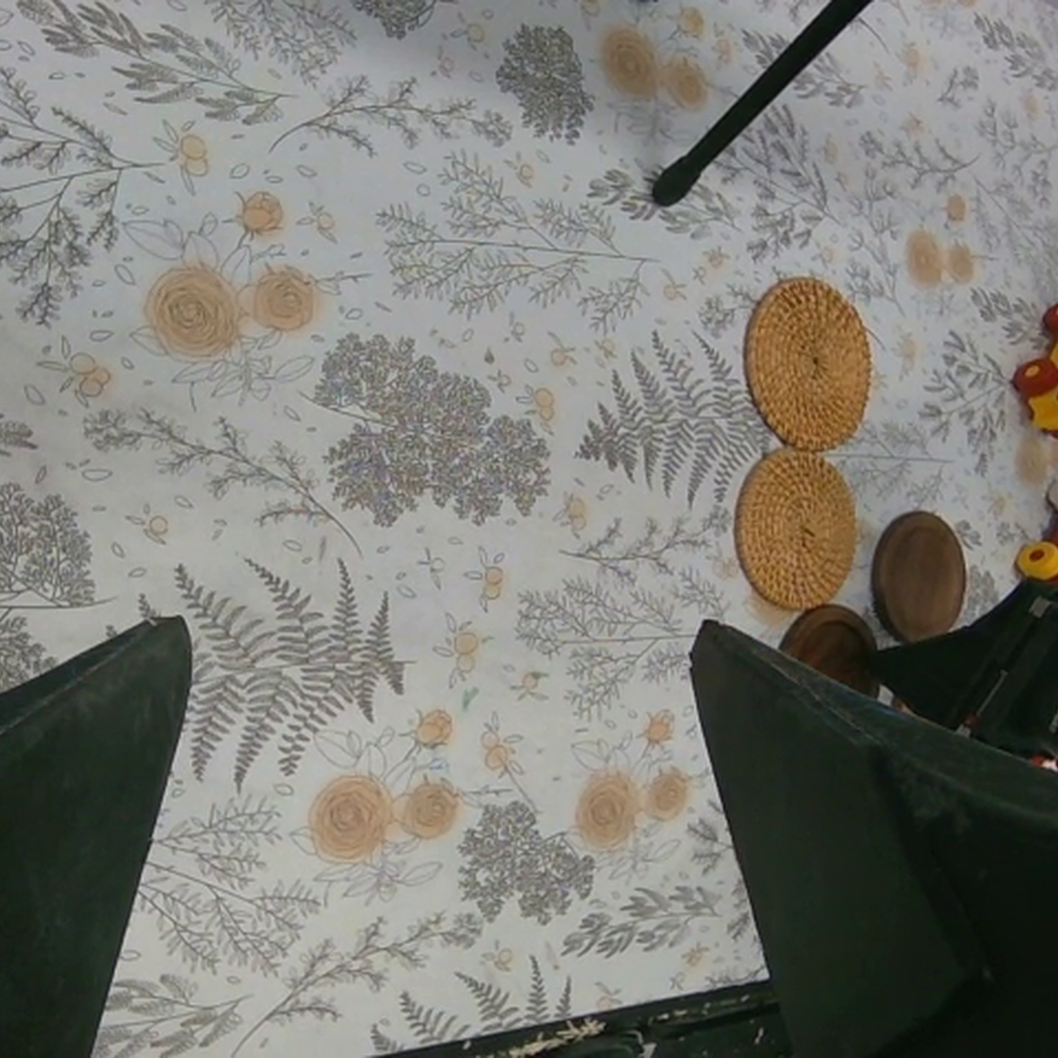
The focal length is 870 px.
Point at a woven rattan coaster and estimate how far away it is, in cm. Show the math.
Position in the image: (807, 340)
Opposite edges: (807, 278), (807, 448)
Size in the image = 448 - 278 = 170 px
Real size ≈ 10.6 cm
Distance from the camera = focal length × real size / size in the image = 870 × 10.6 / 170 = 54.2 cm
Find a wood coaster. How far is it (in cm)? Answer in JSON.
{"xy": [920, 563], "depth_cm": 57.4}
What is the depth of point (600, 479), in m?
0.465
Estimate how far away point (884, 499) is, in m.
0.568
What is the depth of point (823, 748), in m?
0.099
